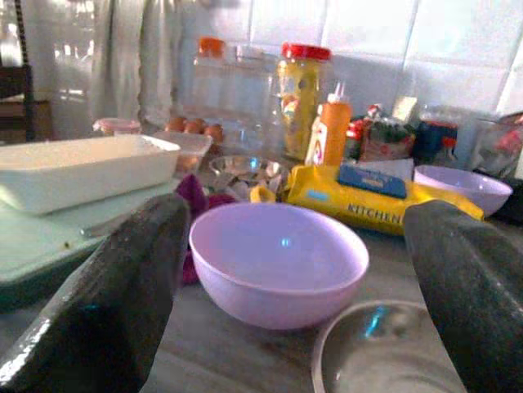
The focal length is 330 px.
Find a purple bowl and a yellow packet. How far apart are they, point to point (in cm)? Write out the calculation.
Purple bowl: pixel (282, 266), depth ≈ 29.0 cm
Yellow packet: pixel (313, 187), depth ≈ 42.5 cm
Difference in the image plane ≈ 8.5 cm
Depth difference = 42.5 - 29.0 = 13.5 cm
Distance = sqrt(difference in the image plane^2 + depth difference^2) = sqrt(8.5^2 + 13.5^2) = 16.0 cm
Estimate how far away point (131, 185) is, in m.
0.409
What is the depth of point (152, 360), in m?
0.075
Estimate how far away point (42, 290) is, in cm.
25.4
